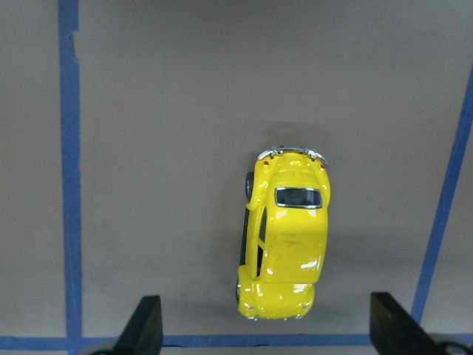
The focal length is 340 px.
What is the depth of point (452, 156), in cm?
22.5
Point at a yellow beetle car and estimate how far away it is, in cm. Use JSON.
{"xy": [288, 186], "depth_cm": 18.8}
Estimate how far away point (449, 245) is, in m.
0.24
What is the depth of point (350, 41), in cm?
19.8
